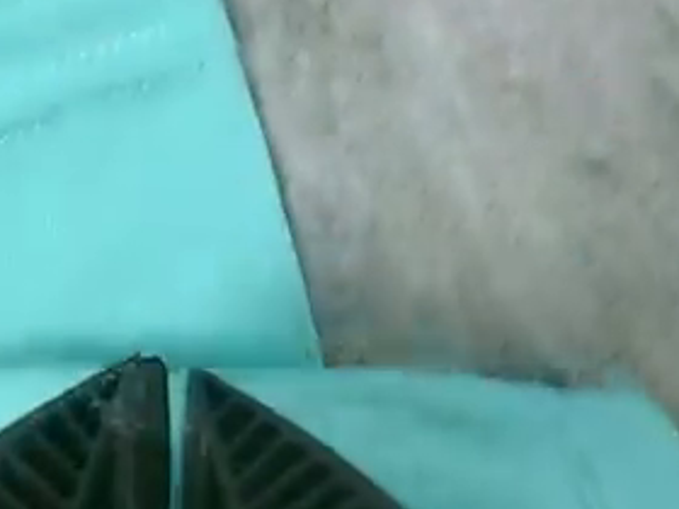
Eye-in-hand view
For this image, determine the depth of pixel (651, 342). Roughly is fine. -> 18 cm
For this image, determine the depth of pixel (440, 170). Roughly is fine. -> 17 cm
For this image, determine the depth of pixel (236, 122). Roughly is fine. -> 16 cm
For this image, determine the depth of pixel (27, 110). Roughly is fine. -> 15 cm
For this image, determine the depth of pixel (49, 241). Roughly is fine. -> 15 cm
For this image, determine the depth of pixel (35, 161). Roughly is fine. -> 15 cm
